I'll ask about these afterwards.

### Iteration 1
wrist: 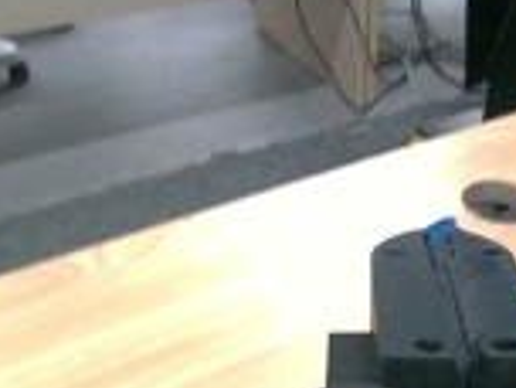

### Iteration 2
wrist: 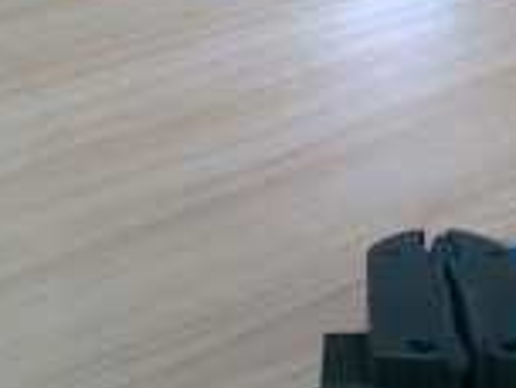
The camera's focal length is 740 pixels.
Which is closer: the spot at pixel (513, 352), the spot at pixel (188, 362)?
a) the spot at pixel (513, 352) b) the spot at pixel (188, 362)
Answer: a
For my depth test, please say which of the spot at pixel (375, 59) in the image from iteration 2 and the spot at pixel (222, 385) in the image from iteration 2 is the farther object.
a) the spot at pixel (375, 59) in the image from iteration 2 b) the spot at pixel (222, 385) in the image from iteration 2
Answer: a
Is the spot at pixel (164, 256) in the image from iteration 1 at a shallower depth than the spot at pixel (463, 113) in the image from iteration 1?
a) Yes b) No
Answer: a
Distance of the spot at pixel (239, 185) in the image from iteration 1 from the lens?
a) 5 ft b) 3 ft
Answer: a
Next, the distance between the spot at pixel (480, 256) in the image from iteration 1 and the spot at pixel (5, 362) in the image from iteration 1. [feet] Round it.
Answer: 1 ft
